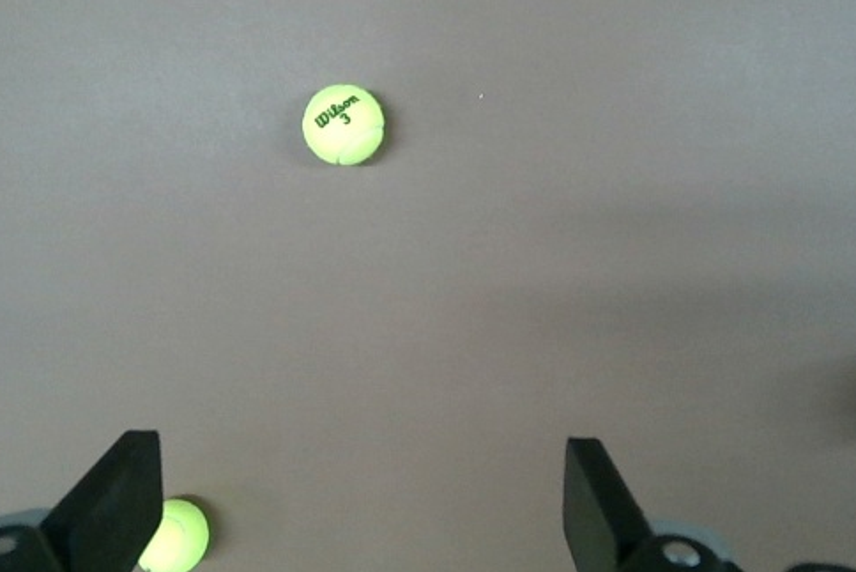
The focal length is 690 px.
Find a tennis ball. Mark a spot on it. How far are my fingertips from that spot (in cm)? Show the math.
Where the fingertips would meet: pixel (363, 476), depth ≈ 16.4 cm
Tennis ball: pixel (343, 121), depth ≈ 56.0 cm
Ahead = object depth - fingertip depth = 56.0 - 16.4 = 39.6 cm
Right of the fingertips ≈ -4.1 cm
Down from the fingertips ≈ -14.0 cm
Distance = sqrt(ahead^2 + right^2 + down^2) = sqrt(39.6^2 + (-4.1)^2 + (-14.0)^2) = 42.2 cm
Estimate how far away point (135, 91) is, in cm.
62.6
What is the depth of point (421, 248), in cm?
63.1
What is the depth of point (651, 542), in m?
0.116
